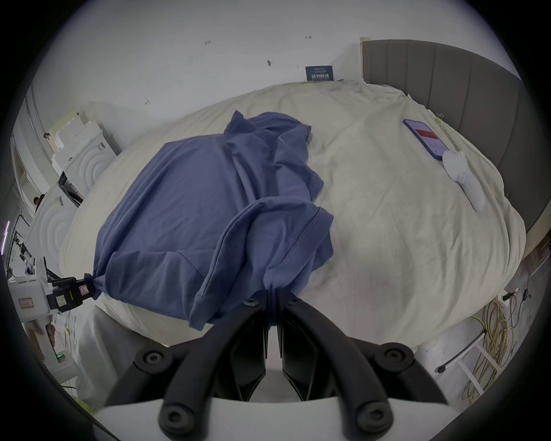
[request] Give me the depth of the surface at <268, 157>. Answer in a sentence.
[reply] The surface at <268, 157> sits 0.259 m from the camera.
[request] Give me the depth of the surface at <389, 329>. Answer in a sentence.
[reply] The surface at <389, 329> sits 0.108 m from the camera.
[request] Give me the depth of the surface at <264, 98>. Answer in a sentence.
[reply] The surface at <264, 98> sits 0.576 m from the camera.
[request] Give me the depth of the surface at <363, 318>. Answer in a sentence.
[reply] The surface at <363, 318> sits 0.124 m from the camera.
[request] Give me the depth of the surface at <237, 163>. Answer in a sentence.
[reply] The surface at <237, 163> sits 0.256 m from the camera.
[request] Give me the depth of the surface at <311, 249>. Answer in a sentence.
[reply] The surface at <311, 249> sits 0.132 m from the camera.
